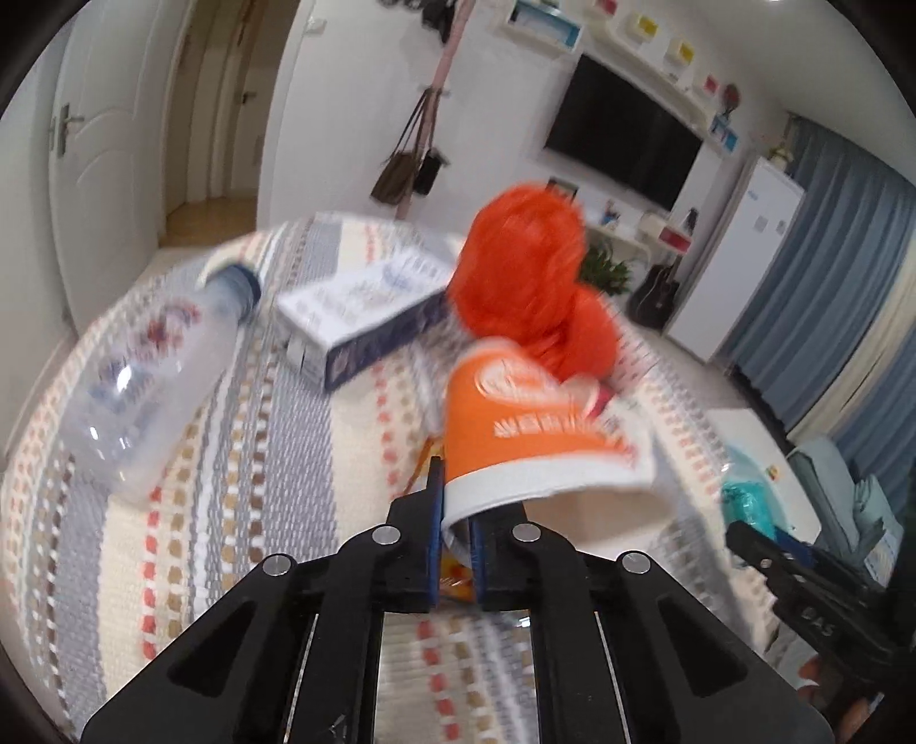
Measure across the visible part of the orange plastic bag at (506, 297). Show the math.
Actual size ≈ 7.9 cm
Opposite edges: (458, 313), (577, 276)
Size in pixels = √((577 - 458)² + (313 - 276)²) = 125 px
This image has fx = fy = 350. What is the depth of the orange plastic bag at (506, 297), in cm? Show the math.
Depth = focal length × actual size / size in pixels = 350 × 7.9 / 125 = 22.1 cm
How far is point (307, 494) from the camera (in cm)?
15.0
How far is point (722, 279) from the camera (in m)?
1.961
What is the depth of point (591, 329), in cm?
21.4
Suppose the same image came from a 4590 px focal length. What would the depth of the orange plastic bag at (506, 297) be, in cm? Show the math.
Depth = focal length × actual size / size in pixels = 4590 × 7.9 / 125 = 290.1 cm
